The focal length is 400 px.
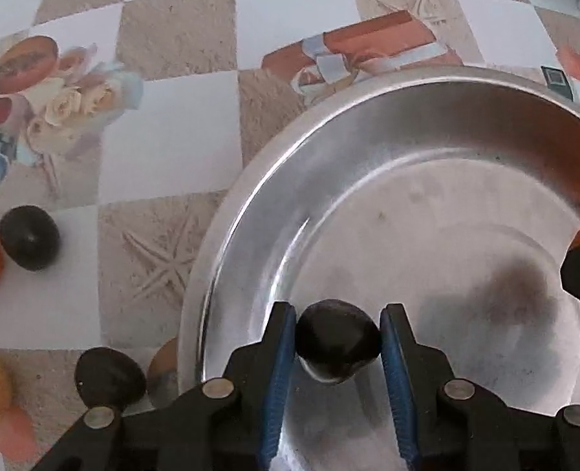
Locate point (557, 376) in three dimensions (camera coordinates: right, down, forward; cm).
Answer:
(12.2, 6.9, 14.6)

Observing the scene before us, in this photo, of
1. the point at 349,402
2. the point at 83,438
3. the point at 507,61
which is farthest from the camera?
the point at 507,61

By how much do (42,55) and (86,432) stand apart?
21.1 cm

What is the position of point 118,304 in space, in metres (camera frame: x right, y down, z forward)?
(-0.071, 0.029, 0.152)

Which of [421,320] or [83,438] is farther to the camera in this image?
[421,320]

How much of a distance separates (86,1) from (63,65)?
50 mm

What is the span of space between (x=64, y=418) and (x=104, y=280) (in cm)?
6.4

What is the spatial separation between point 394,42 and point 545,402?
0.646 ft

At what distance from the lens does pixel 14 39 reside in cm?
18.4

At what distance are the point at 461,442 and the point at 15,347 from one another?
0.18 m

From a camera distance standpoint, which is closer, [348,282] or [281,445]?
[281,445]

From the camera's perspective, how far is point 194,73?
0.18 metres

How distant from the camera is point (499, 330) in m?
0.15

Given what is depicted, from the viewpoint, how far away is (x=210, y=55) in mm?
181

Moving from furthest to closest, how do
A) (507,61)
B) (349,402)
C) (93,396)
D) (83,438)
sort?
1. (507,61)
2. (349,402)
3. (93,396)
4. (83,438)

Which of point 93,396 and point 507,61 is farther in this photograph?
point 507,61

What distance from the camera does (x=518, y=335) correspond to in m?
0.15

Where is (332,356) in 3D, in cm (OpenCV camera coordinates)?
(1.2, 3.6, 11.3)

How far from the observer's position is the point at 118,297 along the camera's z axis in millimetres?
152

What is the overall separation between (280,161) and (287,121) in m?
0.05

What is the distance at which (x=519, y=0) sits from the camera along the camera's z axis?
0.20 meters

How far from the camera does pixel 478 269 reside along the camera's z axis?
159 mm

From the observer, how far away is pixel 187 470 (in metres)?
0.06
